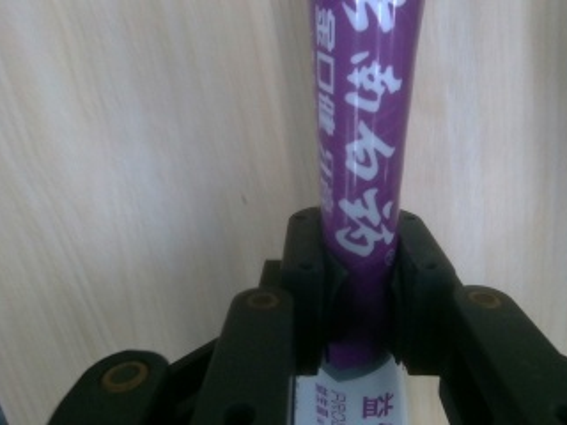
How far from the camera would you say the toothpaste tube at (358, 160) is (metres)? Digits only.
0.065

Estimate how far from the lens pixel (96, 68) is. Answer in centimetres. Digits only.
13.4

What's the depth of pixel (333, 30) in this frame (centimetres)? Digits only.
5.8

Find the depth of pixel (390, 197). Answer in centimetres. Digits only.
6.9

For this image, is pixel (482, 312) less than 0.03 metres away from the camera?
No.

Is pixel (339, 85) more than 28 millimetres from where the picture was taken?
Yes.

